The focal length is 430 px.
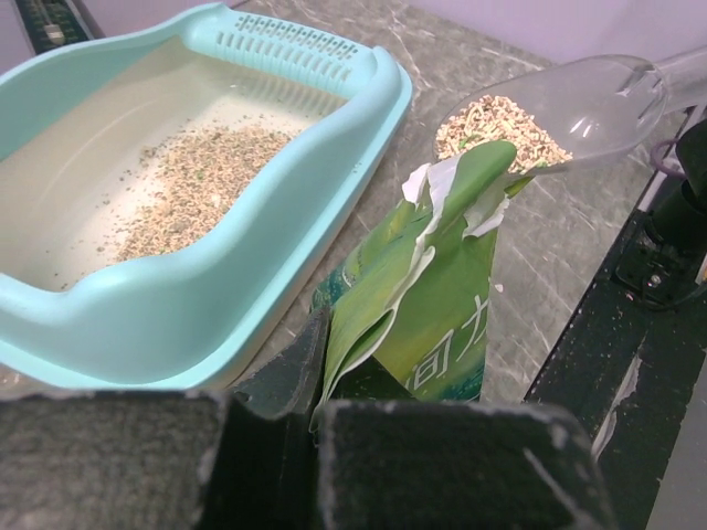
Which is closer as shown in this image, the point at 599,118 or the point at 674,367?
the point at 599,118

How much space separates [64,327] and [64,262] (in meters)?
0.247

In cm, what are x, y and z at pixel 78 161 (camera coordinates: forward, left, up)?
(48.2, 30.7, 11.9)

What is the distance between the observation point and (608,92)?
0.229 meters

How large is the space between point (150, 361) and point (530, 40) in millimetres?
756

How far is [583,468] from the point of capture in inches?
1.22

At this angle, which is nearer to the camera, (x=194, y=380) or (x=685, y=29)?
(x=194, y=380)

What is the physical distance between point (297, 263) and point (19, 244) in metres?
0.310

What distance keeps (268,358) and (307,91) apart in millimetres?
348

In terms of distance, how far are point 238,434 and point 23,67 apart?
48.2cm

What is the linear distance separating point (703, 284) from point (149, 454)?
56.1 cm

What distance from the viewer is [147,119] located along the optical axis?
545 millimetres

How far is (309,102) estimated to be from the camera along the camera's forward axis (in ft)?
1.869

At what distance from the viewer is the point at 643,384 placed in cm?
38.8

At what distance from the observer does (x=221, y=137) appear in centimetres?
56.2

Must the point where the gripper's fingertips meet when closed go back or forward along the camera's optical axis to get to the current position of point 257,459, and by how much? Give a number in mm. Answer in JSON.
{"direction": "back", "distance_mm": 101}

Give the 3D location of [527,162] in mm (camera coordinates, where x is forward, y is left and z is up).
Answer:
(226, -92, 55)

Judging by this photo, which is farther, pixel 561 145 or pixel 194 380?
pixel 194 380

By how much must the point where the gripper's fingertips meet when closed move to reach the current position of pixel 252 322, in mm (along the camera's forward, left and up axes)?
(167, 67, -23)

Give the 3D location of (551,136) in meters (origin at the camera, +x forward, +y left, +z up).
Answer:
(0.231, -0.107, 0.071)

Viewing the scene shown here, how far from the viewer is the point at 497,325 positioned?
42.6 cm

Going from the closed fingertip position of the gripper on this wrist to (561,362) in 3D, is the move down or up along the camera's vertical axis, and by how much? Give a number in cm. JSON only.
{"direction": "down", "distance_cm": 7.2}

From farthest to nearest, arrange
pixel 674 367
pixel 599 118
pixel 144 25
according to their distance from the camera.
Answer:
pixel 144 25 > pixel 674 367 > pixel 599 118

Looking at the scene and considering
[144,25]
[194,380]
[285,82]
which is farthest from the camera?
[144,25]

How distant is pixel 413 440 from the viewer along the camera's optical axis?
3.2 cm

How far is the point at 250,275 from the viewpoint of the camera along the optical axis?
12.24 inches

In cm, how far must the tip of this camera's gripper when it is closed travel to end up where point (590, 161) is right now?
17.5
